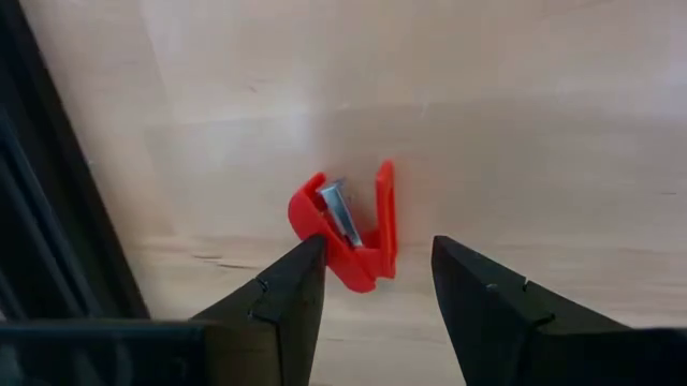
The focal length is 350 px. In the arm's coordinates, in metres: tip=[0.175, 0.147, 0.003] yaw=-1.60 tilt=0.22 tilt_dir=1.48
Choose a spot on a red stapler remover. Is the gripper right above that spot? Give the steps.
Red stapler remover: at (349, 226)
Going straight down, the gripper lands at: (378, 254)
Gap right in the image ≈ -0.009 m
Gap up in the image ≈ 0.009 m
Image right, in the arm's axes = (cos(yaw), sin(yaw)) = (cos(-1.60), sin(-1.60)) = (-0.029, -1.000)
Image up, in the arm's axes = (-sin(yaw), cos(yaw)) = (1.000, -0.029)
Move = gap right * image right + gap up * image up = -0.009 * (-0.029, -1.000) + 0.009 * (1.000, -0.029) = (0.009, 0.009) m
New position = tip + move = (0.175, 0.147) + (0.009, 0.009) = (0.184, 0.156) m
Length of the move = sqrt(0.009^2 + 0.009^2) = 0.013 m
Lined up (within 0.02 m)? 0.013 < 0.02, so yes
